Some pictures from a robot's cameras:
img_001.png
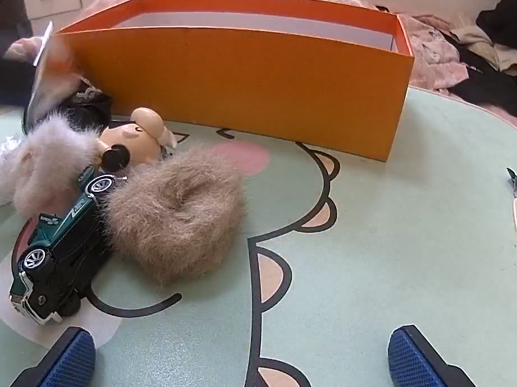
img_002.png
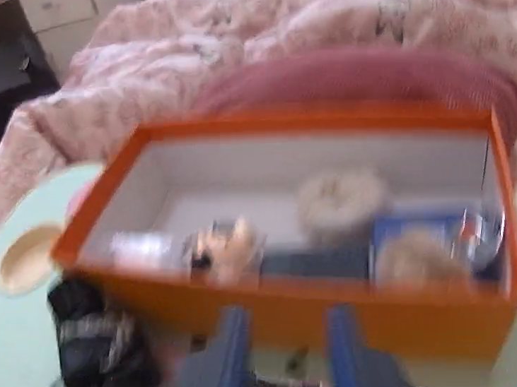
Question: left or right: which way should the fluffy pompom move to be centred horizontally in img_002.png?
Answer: left

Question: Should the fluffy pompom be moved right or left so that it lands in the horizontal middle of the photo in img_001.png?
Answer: right

